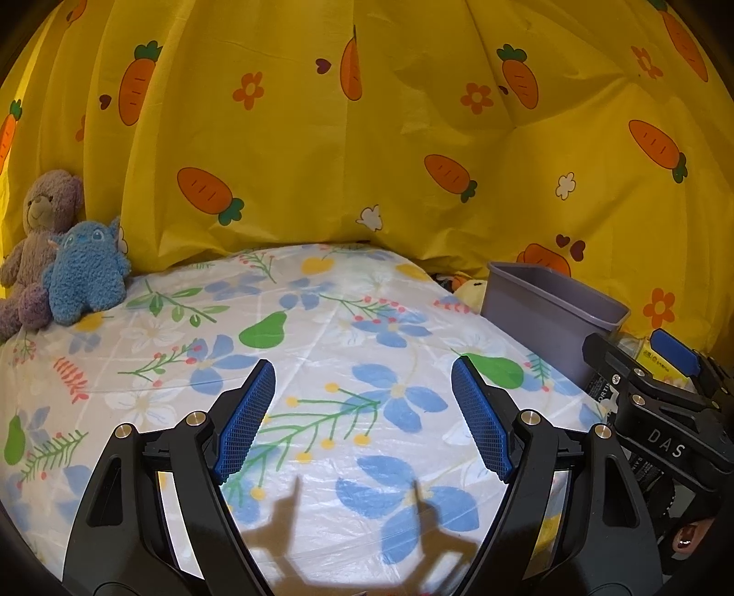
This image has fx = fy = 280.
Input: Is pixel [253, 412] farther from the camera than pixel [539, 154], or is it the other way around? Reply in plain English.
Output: Looks like pixel [539, 154].
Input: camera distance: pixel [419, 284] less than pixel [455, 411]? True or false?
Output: false
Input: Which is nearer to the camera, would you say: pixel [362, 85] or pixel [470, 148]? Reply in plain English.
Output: Pixel [362, 85] is nearer the lens.
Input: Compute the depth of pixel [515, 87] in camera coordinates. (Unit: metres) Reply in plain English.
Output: Somewhere near 0.451 m.
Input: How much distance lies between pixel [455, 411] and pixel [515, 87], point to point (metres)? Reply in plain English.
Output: They're about 0.690 m apart.
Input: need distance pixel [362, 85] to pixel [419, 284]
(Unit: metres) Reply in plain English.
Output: About 0.394 m, straight-line.
